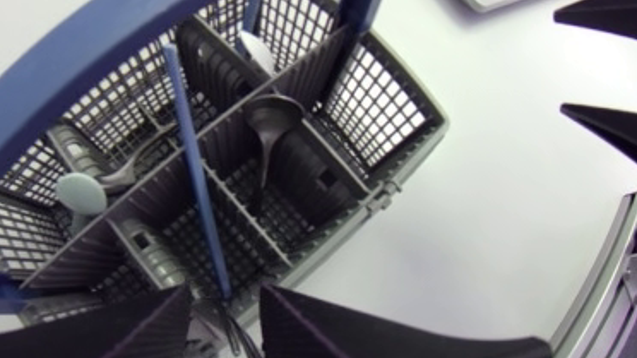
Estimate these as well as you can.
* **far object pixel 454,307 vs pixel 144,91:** pixel 454,307
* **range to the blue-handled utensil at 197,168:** 6 inches
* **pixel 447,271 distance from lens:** 12 inches
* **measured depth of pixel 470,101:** 14 inches
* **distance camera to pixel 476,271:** 12 inches
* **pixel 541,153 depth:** 14 inches
